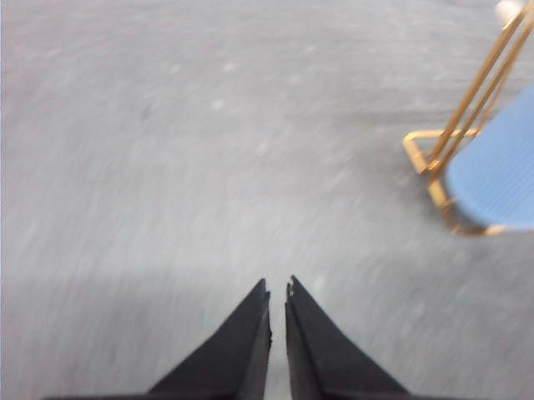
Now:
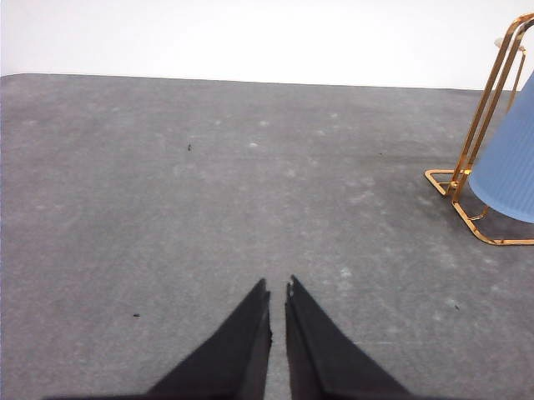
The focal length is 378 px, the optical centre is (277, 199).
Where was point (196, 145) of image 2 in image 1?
[153, 109]
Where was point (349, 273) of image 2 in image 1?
[323, 285]
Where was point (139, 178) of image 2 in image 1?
[94, 167]
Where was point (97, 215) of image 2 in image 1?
[54, 227]
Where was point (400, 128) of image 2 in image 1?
[382, 67]
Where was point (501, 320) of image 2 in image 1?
[462, 329]
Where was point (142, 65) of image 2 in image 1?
out of view
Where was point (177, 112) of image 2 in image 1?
[126, 53]
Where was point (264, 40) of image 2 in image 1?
out of view
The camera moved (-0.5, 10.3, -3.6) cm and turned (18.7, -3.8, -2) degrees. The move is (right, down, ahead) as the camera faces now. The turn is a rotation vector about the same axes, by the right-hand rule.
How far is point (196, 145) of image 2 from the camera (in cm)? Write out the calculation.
Same point in image 1: (153, 109)
Lens distortion: small
With the camera's turn undone = (153, 109) rotated by (-18.7, 3.8, 2) degrees = (184, 231)
Shift in y = 231 − 145 = 86 px
Pixels from centre = 231 − 199 = 32 px
Depth = (focal length × move down − pixels from centre × move ahead) ÷ shift = (378 × 10.3 − 32 × (-3.6)) ÷ 86 = (3893.4 − (-115.2)) ÷ 86 = 4008.6 ÷ 86 = 46.6 cm
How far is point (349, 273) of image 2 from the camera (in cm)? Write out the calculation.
Same point in image 1: (323, 285)
Lens distortion: small
With the camera's turn undone = (323, 285) rotated by (-18.7, 3.8, 2) degrees = (352, 435)
Shift in y = 435 − 273 = 162 px
Pixels from centre = 435 − 199 = 236 px
Depth = (focal length × move down − pixels from centre × move ahead) ÷ shift = (378 × 10.3 − 236 × (-3.6)) ÷ 162 = (3893.4 − (-849.6)) ÷ 162 = 4743 ÷ 162 = 29.3 cm
